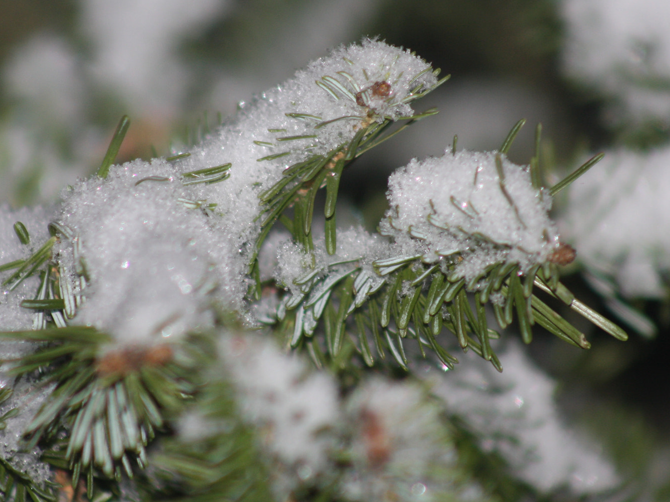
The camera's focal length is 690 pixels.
Question: Tell me the width of the snow clump at 470,213 in the real world.
(A) 19 mm
(B) 84 mm
(C) 40 mm
(D) 176 mm
Answer: C

Question: Let me know the length of the brown bud at 132,360.
(A) 16 mm
(B) 31 mm
Answer: A

Question: What depth does the camera see the brown bud at 132,360 at?
(A) 311 mm
(B) 682 mm
(C) 142 mm
(D) 1496 mm
Answer: C

